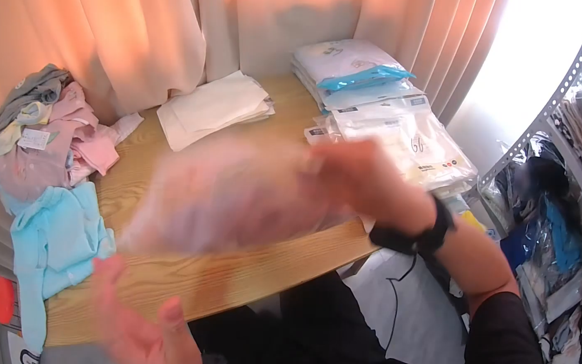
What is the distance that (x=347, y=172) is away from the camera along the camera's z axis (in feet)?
0.72

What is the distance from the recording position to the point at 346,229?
19.26 inches

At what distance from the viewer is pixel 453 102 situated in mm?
973

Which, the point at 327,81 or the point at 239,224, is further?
the point at 327,81

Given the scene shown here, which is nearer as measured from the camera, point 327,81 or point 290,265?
point 290,265

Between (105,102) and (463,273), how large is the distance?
873mm

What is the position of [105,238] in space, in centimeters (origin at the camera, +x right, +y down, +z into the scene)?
(-37.1, 10.6, 40.1)

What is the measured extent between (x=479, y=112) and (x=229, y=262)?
5.420ft

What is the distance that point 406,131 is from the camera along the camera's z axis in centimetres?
59.1

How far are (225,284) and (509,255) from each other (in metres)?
0.93

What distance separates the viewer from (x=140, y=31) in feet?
1.34

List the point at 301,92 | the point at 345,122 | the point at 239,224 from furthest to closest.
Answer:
the point at 301,92 → the point at 345,122 → the point at 239,224

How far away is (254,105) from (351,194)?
1.492 ft

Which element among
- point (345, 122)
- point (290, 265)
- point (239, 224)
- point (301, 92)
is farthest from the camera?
point (301, 92)

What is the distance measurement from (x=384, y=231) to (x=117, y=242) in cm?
48.8

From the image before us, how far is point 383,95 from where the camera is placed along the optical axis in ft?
2.01

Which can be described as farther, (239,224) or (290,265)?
(290,265)

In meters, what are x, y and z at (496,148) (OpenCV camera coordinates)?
(1.494, -0.273, 1.389)

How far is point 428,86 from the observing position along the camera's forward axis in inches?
32.16

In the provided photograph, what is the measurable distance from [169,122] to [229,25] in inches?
11.63

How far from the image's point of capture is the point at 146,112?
64.7cm

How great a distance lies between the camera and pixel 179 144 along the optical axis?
1.848ft

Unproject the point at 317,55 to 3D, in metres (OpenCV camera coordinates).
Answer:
(0.079, -0.364, 0.668)
